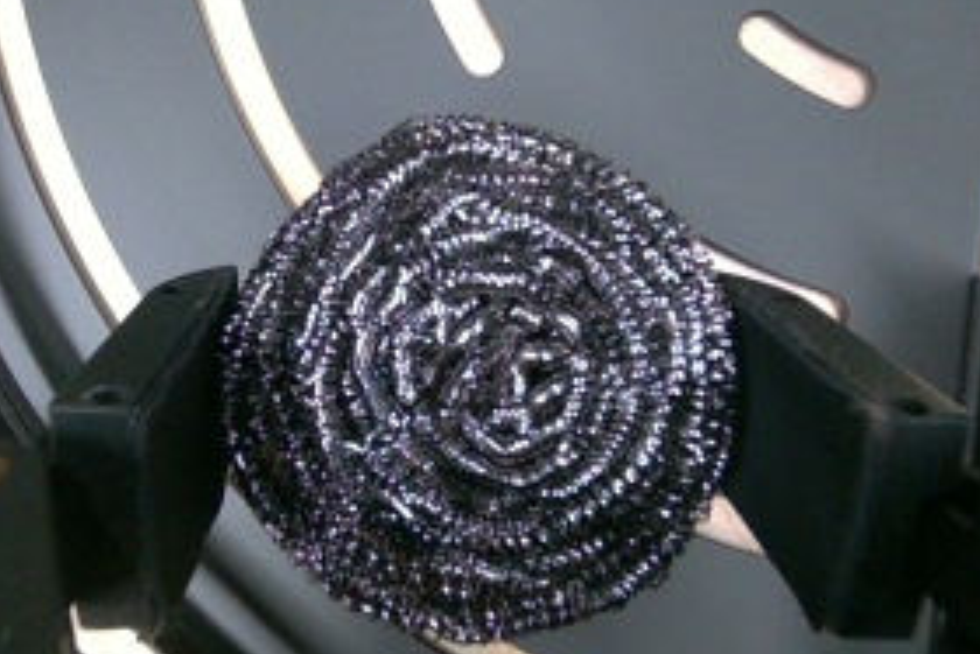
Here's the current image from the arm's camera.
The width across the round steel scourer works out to 4.8 cm.
